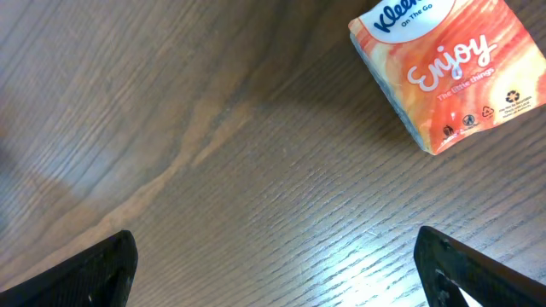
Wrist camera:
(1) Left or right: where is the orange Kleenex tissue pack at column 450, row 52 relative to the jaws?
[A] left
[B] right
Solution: B
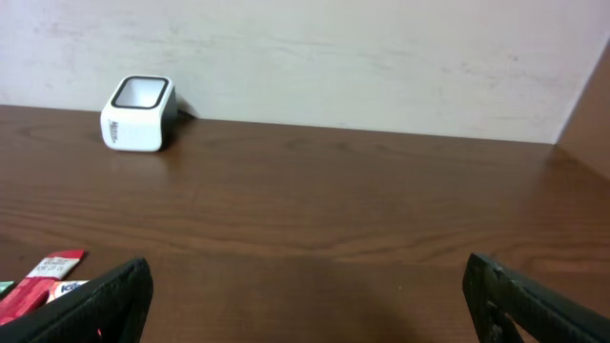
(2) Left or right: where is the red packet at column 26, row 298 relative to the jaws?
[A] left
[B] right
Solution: A
